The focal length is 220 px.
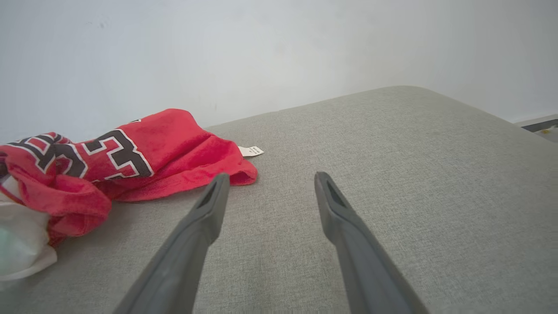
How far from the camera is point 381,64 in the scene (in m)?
0.58

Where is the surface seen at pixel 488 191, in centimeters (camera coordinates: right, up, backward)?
(19.3, -1.6, -19.2)

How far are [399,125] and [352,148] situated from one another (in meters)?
0.09

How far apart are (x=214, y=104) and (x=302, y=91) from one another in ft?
0.82

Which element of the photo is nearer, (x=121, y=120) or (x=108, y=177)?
(x=108, y=177)

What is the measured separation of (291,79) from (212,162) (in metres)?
0.42

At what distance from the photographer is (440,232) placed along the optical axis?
17.2 cm

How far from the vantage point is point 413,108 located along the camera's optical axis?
344 mm

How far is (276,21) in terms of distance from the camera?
1.664ft

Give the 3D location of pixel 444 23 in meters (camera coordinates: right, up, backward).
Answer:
(0.421, 0.389, -0.529)

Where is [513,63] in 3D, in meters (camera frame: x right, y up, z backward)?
(0.687, 0.329, -0.590)

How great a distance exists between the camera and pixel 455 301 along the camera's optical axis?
137 mm

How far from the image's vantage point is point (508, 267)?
142mm

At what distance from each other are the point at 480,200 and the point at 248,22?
1.848 feet

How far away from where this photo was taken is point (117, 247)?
0.21 m

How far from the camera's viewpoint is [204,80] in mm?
565

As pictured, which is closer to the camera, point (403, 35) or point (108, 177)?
point (108, 177)

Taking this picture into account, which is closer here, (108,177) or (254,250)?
(254,250)

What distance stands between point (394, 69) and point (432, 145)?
0.44 metres

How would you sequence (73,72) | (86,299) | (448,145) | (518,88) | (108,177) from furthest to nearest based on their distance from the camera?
(518,88)
(73,72)
(448,145)
(108,177)
(86,299)

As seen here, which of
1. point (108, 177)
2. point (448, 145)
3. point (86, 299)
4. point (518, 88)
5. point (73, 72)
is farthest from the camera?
point (518, 88)

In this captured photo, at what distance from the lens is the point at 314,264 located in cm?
16.7

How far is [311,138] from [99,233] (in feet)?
0.93
